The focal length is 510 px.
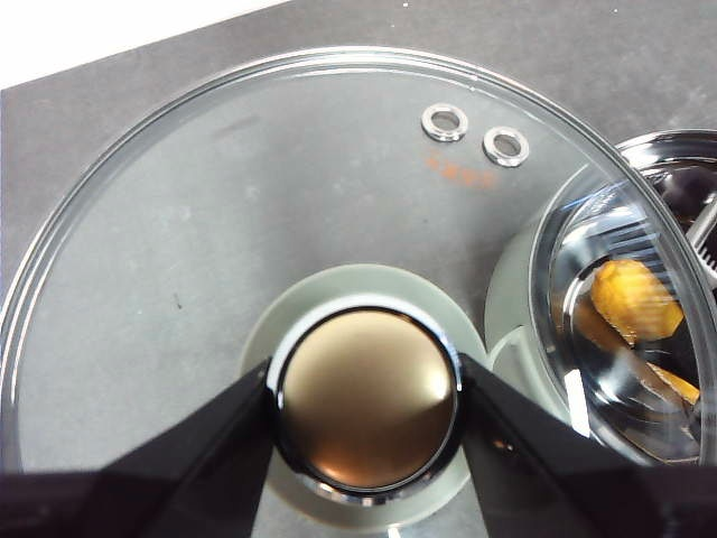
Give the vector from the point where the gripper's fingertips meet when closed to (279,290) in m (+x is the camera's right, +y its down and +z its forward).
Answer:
(-0.080, -0.008, 0.331)

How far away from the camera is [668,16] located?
546 millimetres

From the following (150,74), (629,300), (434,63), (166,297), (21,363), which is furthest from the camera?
(150,74)

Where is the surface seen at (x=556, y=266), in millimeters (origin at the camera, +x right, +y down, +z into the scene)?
(128, -2, 345)

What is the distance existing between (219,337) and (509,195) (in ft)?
0.985

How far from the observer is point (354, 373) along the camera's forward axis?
0.107m

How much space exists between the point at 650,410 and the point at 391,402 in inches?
11.98

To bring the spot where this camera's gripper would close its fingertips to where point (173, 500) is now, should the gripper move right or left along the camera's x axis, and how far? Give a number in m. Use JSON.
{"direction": "left", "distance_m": 0.027}

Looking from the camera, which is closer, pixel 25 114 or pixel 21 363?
pixel 21 363

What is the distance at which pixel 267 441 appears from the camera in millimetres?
110

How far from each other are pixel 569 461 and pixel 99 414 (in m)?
0.447

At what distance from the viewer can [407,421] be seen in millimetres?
106

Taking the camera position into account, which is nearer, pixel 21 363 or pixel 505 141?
pixel 21 363

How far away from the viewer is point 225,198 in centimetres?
49.2

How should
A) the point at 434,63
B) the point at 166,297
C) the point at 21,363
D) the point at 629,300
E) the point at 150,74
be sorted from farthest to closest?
the point at 150,74 > the point at 166,297 > the point at 629,300 > the point at 434,63 > the point at 21,363

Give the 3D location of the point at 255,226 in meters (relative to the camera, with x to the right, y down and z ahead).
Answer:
(-0.105, -0.041, 0.483)

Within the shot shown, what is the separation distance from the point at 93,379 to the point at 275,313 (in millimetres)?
387

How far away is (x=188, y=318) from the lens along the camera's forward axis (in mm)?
457

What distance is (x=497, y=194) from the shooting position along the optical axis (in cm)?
48.9

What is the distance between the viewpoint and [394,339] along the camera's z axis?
109 millimetres

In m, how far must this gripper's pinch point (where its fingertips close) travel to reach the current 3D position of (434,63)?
0.136

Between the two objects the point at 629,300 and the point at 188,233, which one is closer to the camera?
the point at 629,300

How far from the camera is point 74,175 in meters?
0.505

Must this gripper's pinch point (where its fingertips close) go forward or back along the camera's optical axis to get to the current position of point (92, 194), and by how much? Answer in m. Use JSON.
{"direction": "forward", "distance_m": 0.042}

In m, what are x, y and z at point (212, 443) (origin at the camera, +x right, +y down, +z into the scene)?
(-0.026, 0.029, 0.087)

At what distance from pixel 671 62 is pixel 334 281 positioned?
55.9cm

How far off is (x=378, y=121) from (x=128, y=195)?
25.6 cm
